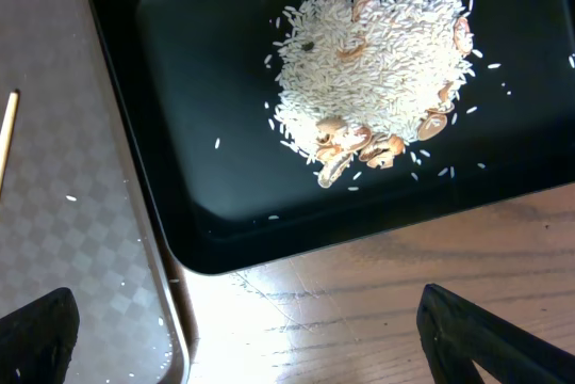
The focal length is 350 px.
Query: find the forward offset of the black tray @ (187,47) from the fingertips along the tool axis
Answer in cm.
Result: The along-axis distance from the fingertips to the black tray @ (187,47) works out to 16.7 cm.
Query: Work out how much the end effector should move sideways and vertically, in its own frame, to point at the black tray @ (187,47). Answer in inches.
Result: To line the gripper up with the black tray @ (187,47) in its own frame, it should move 1.4 in left and 2.5 in up.
